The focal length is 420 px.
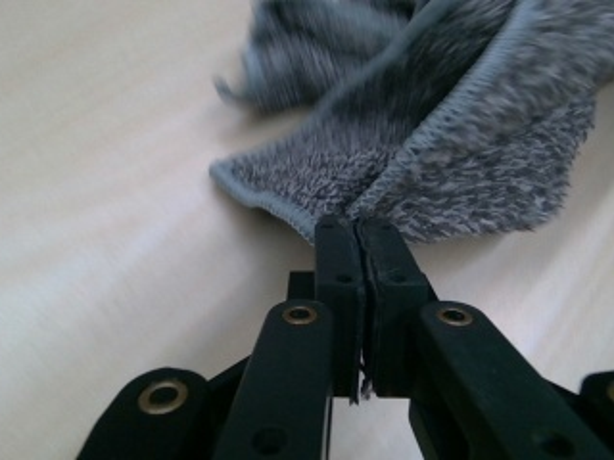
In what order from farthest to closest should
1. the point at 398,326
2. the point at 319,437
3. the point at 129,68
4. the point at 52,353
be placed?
the point at 129,68 → the point at 52,353 → the point at 398,326 → the point at 319,437

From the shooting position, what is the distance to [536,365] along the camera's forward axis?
147 millimetres

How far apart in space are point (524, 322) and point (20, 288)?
0.178m

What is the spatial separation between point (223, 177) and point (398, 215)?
7.0 cm

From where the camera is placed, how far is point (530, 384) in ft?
0.183

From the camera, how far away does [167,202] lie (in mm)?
159

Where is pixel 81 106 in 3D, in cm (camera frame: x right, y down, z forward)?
(-9.3, -5.1, 17.4)

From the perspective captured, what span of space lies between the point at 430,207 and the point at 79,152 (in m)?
0.134

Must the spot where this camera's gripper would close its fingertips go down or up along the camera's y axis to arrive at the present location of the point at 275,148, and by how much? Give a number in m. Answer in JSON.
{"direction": "up", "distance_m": 0.041}

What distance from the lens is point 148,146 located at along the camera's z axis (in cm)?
16.9

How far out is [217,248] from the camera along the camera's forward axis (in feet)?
0.504

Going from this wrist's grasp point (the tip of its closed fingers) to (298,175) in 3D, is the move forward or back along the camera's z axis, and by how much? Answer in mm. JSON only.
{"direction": "forward", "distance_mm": 49}

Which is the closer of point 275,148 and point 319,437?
point 319,437

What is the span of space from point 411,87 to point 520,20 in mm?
60

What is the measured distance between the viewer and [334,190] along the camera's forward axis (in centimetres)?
15.5

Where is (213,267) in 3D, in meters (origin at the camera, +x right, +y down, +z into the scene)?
(-0.033, 0.013, 0.150)

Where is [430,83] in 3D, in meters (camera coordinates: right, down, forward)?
(0.049, -0.058, 0.162)

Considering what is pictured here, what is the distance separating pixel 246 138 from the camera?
0.176m

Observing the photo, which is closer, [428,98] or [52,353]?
[52,353]

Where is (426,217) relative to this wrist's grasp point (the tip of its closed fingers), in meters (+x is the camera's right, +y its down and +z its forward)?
(0.024, -0.011, 0.013)

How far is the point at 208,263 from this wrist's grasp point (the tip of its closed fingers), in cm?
6.1

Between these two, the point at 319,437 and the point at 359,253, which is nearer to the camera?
the point at 319,437

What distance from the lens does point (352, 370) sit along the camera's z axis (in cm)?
8.1

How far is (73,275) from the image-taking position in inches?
5.66

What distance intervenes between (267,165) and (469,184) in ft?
0.254

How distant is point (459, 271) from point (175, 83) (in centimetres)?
14.4

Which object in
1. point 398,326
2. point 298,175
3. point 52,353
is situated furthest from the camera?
point 298,175
